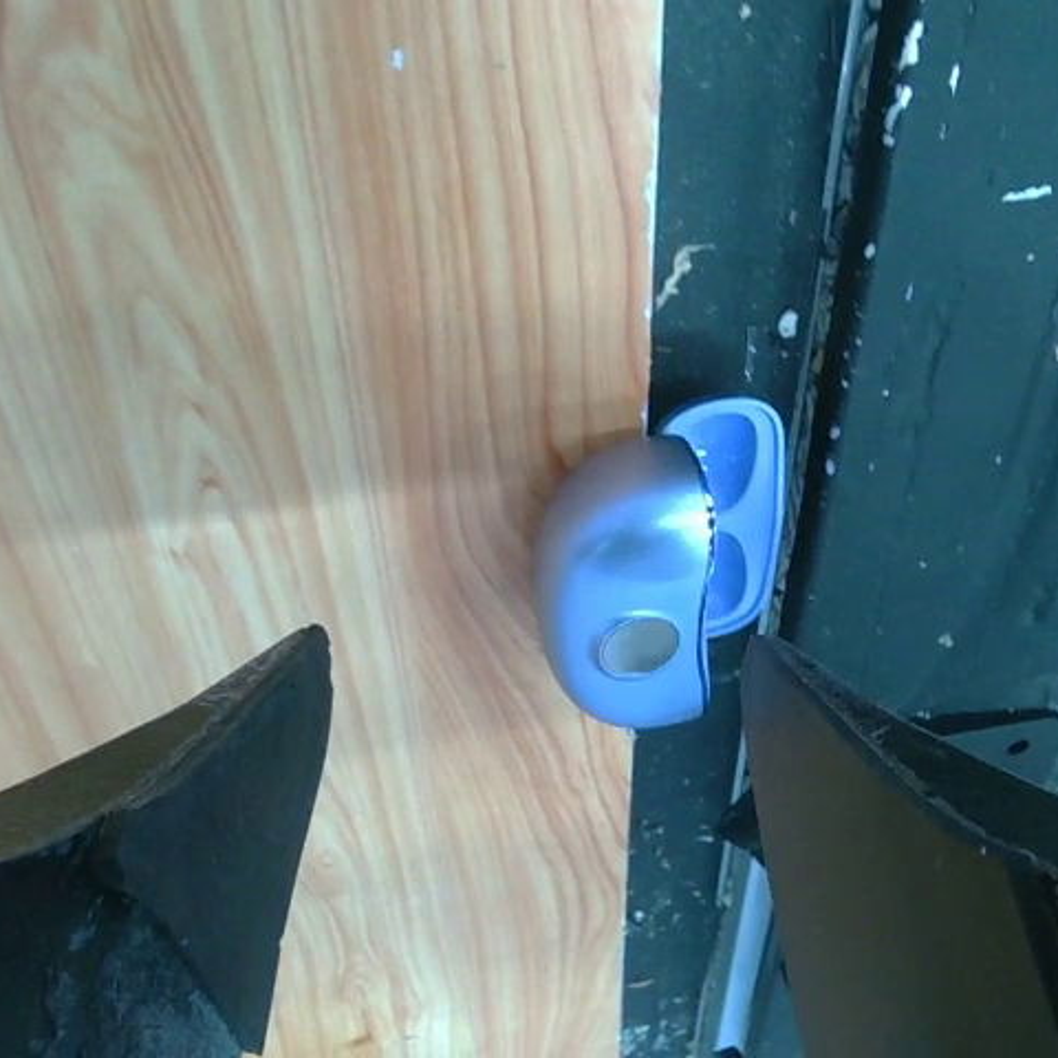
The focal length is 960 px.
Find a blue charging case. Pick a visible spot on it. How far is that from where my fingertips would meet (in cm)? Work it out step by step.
Where the fingertips would meet: pixel (534, 649), depth ≈ 14.9 cm
Blue charging case: pixel (660, 530), depth ≈ 16.5 cm
Forward = object depth - fingertip depth = 16.5 - 14.9 = 1.6 cm
Right of the fingertips ≈ 2.1 cm
Down from the fingertips ≈ -1.9 cm
Distance = sqrt(forward^2 + right^2 + down^2) = sqrt(1.6^2 + 2.1^2 + (-1.9)^2) = 3.3 cm
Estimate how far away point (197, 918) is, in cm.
9.1
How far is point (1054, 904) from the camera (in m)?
0.061
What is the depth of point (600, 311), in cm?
16.3
